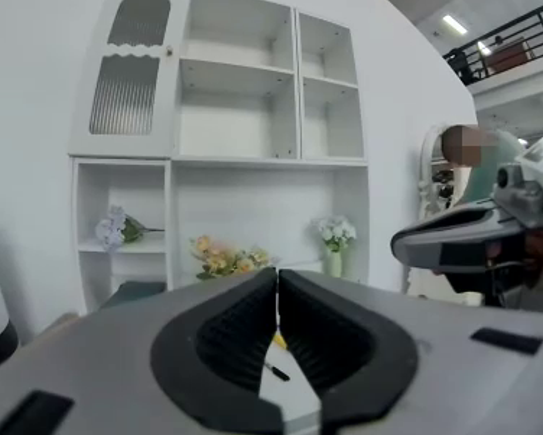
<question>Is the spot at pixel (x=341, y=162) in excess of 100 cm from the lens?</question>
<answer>No</answer>
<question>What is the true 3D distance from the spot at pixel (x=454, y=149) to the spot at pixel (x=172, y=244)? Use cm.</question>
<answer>Around 138.1 cm</answer>
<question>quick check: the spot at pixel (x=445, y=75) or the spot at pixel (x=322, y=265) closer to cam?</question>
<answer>The spot at pixel (x=322, y=265)</answer>
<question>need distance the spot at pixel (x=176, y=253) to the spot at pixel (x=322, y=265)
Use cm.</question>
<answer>Around 64.4 cm</answer>
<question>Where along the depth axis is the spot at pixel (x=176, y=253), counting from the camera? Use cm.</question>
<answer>Around 72.7 cm</answer>
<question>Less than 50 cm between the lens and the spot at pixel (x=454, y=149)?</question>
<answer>No</answer>
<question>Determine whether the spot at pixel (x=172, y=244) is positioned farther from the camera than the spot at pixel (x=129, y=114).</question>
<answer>Yes</answer>
